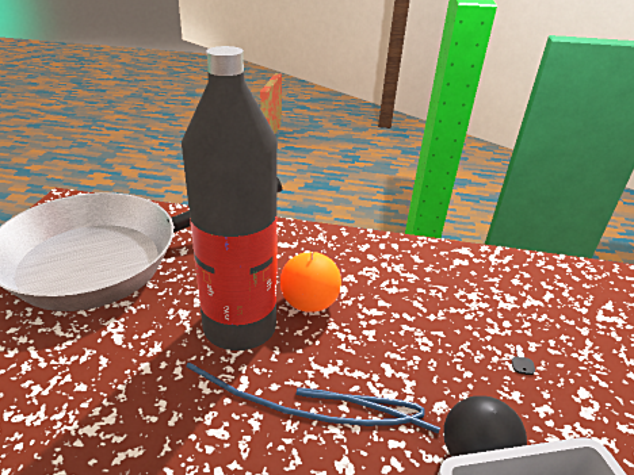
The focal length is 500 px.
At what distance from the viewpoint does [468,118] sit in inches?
62.91

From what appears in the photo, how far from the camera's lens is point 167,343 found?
0.562m

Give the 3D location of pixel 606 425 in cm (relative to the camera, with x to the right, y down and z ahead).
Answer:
(28.4, 18.6, 50.8)

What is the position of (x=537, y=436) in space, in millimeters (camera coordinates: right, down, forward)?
(212, 193, 491)

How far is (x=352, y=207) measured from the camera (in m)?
2.642

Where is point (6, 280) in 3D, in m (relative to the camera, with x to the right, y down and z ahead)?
(-0.390, 0.054, 0.607)

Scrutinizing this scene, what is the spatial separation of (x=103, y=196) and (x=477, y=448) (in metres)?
0.608

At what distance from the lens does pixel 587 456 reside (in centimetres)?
39.9

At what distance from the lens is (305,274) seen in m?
0.580

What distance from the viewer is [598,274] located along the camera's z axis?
71.8cm

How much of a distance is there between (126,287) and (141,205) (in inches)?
7.00

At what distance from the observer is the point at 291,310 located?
2.034ft

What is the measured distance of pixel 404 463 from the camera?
457 millimetres

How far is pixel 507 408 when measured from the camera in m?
0.438
